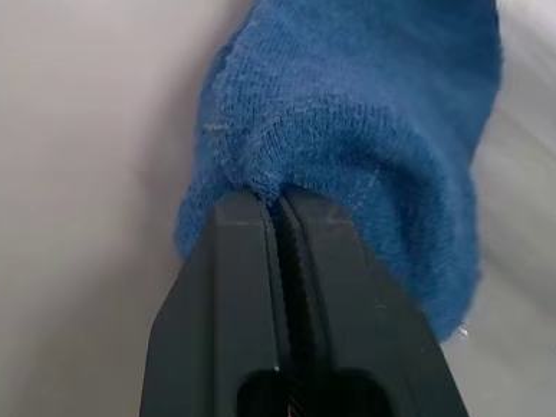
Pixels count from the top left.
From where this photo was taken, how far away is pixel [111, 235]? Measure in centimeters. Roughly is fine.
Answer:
About 10 cm
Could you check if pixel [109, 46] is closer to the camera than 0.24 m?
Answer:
Yes
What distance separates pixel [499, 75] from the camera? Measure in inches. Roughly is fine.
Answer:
About 8 in
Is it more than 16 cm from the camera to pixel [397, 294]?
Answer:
No
